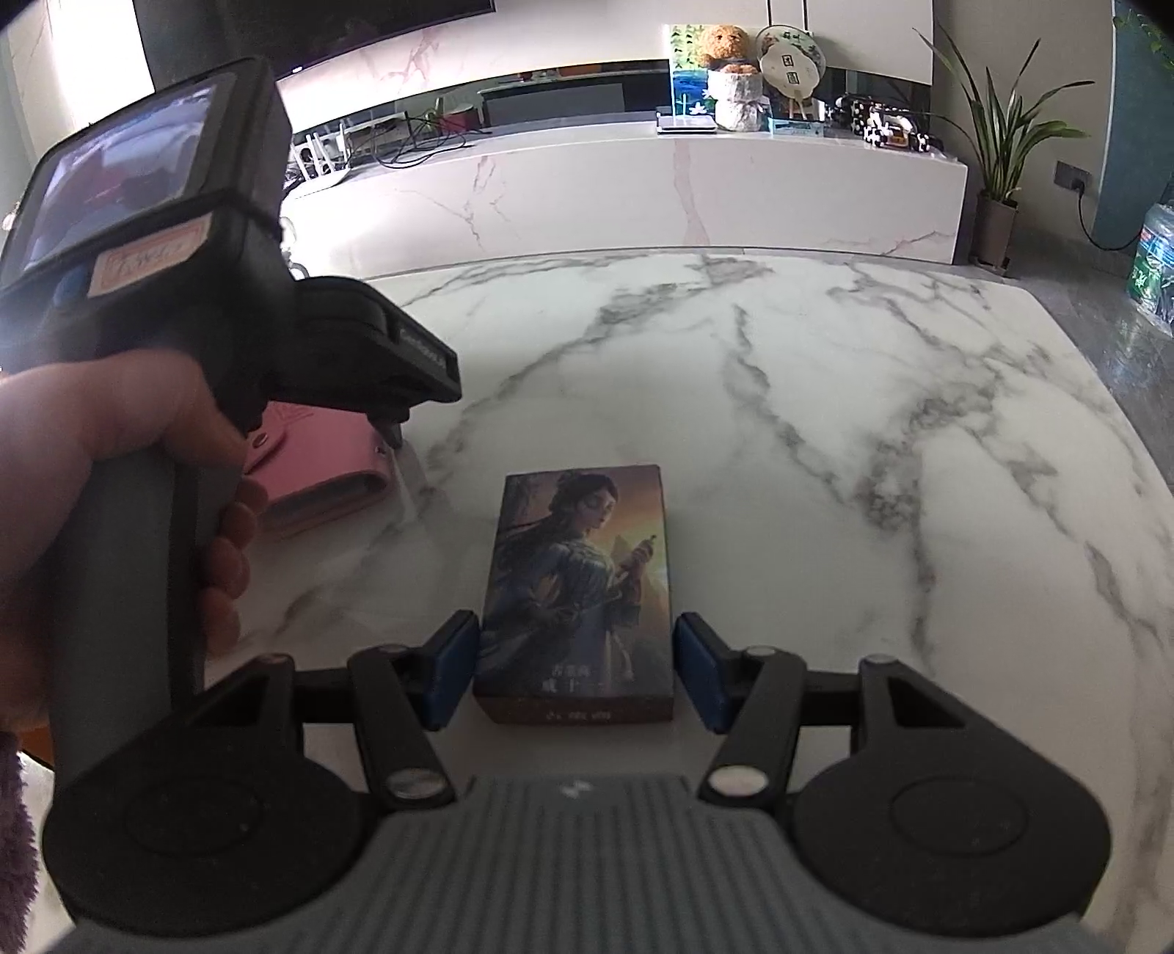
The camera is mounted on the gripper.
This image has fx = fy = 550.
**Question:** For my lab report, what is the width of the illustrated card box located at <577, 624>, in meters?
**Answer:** 0.047

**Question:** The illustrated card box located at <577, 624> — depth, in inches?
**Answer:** 5.3

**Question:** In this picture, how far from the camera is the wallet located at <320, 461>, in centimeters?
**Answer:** 22.3

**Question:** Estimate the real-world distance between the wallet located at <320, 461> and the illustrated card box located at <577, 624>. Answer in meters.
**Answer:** 0.151

